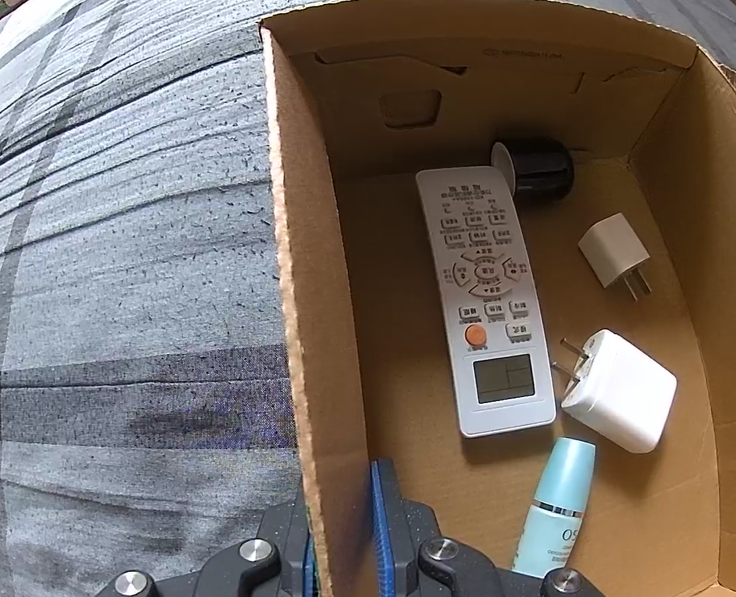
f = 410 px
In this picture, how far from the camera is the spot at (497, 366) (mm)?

175 mm

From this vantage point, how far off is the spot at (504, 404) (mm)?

171 mm

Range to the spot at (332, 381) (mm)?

99 mm

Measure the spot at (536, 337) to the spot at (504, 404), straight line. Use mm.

35 mm

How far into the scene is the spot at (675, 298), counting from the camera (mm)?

194 mm

